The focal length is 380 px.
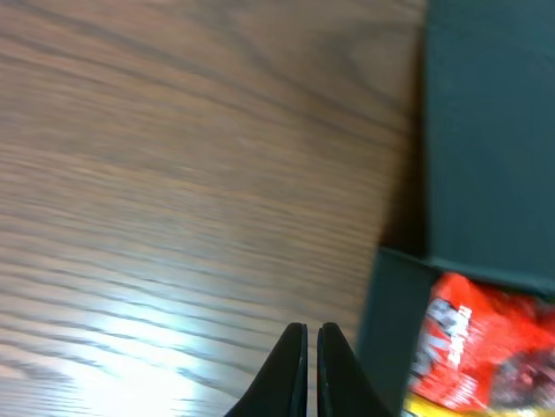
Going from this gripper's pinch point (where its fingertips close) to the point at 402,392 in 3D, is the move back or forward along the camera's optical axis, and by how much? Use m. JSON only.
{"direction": "forward", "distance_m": 0.097}

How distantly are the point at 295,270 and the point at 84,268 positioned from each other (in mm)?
135

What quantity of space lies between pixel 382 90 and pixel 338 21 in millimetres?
56

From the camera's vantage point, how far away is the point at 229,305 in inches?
10.10

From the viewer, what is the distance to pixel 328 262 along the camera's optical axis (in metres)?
0.26

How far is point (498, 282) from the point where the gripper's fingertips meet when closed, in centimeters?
14.2

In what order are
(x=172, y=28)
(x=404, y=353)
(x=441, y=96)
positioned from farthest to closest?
(x=172, y=28)
(x=441, y=96)
(x=404, y=353)

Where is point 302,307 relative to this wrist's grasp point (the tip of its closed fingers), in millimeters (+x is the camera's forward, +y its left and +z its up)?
(165, -10, -35)

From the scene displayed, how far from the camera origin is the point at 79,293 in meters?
0.25

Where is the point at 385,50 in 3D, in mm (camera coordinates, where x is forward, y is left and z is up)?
(257, -76, 111)

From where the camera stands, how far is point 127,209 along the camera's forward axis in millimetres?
250

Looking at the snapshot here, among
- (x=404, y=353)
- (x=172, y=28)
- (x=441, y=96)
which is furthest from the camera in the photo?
(x=172, y=28)

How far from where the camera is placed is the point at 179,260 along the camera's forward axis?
0.25 m

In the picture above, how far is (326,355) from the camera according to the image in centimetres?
7.4

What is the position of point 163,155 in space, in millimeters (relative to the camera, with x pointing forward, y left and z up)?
(250, 73, 34)

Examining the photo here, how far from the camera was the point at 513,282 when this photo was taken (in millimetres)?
185

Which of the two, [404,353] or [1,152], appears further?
[1,152]

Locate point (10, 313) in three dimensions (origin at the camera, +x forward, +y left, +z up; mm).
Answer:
(248, 166, -65)

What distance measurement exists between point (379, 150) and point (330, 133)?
3.7 centimetres

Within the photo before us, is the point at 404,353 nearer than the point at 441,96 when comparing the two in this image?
Yes

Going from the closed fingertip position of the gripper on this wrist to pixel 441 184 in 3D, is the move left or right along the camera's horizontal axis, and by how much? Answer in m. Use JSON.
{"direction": "right", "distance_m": 0.082}

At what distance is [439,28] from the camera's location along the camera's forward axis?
0.830 ft

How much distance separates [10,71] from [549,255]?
1.091 ft

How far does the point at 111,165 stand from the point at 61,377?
139 millimetres

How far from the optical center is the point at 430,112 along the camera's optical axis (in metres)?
0.22

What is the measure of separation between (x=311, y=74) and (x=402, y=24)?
0.08m

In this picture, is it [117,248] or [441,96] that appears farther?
[117,248]
